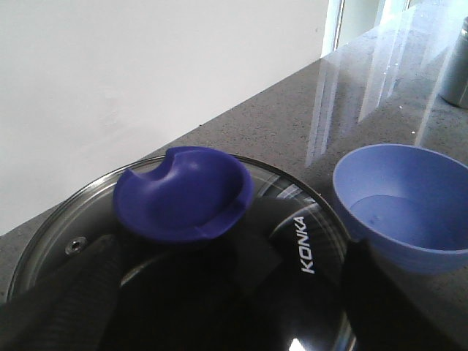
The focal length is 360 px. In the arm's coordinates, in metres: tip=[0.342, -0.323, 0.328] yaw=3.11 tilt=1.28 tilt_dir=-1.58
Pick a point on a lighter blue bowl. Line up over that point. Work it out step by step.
Lighter blue bowl: at (402, 194)
Going straight down, the gripper lands at: (236, 341)
Error right in the image: about 0.190 m
Error up in the image: about 0.236 m
Image right, in the arm's axes = (cos(yaw), sin(yaw)) = (cos(3.11), sin(3.11)) = (-1.000, 0.032)
Image up, in the arm's axes = (-sin(yaw), cos(yaw)) = (-0.032, -1.000)
Move = error right * image right + error up * image up = 0.190 * (-1.000, 0.032) + 0.236 * (-0.032, -1.000) = (-0.198, -0.230) m
Target = tip + move = (0.342, -0.323) + (-0.198, -0.230) = (0.144, -0.553) m
Length of the move = sqrt((-0.198)^2 + (-0.230)^2) = 0.303 m
Lined up already (within 0.02 m)? 0.303 >= 0.02, so no
